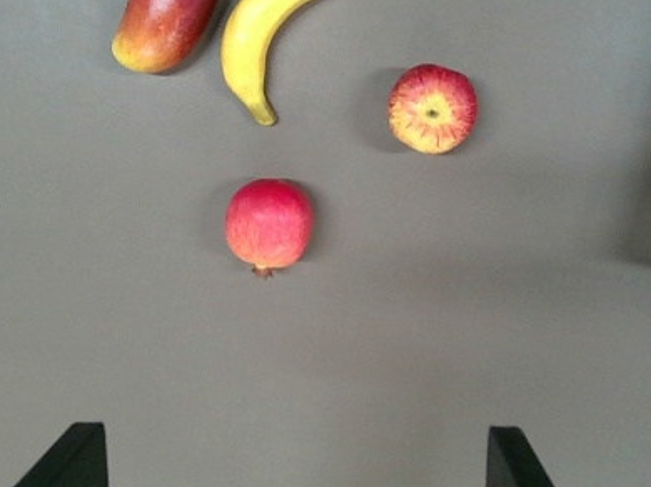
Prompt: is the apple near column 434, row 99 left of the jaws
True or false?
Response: False.

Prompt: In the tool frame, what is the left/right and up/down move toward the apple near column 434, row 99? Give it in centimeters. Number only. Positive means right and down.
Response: (8.8, -12.4)

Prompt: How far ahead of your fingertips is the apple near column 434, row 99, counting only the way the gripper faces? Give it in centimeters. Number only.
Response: 36.7

